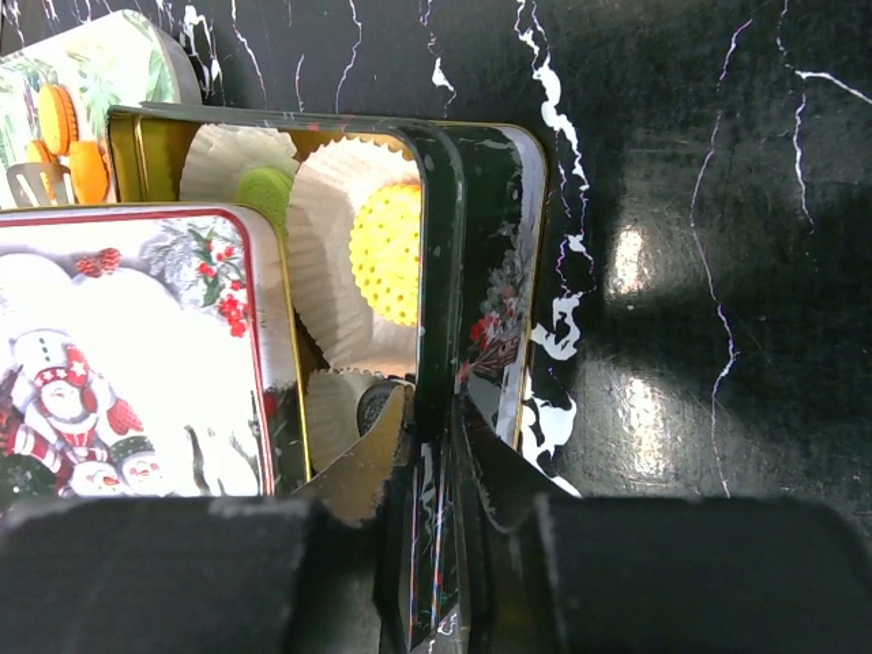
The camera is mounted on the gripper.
Query: Would a robot that believes the orange cookie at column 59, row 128 is further left than the pleated paper cup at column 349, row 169 in this view be mistaken?
Result: No.
Query: Which of the gripper's sides, left or right, faces the orange cookie from the wrist camera's view?
Result: Left.
Query: A helper must lay a rope straight from the camera to one object. Which requires the longest rope, the pleated paper cup or the orange cookie?
Result: The orange cookie.
Query: To make 'the orange cookie is ___ the camera than the pleated paper cup' true, which would you put in the blank, closer to or farther from?
Result: Farther from.
